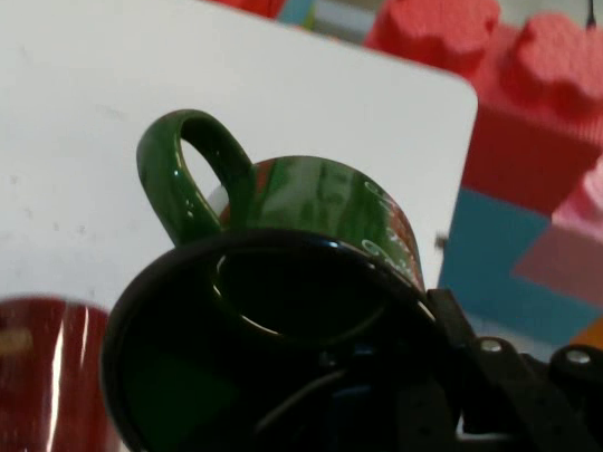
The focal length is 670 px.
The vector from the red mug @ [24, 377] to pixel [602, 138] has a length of 65.6 centimeters.
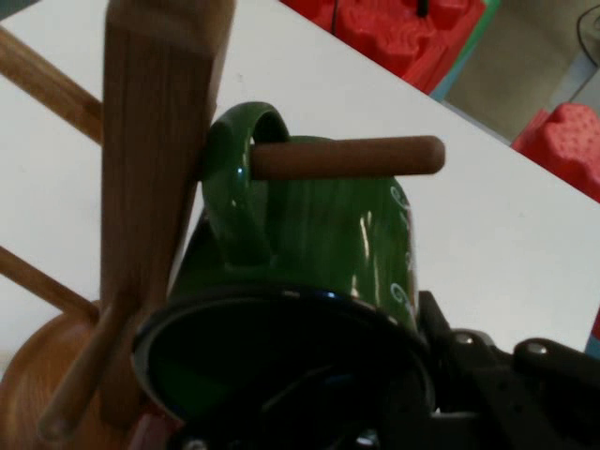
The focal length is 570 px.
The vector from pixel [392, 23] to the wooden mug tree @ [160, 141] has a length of 71.0 centimeters.
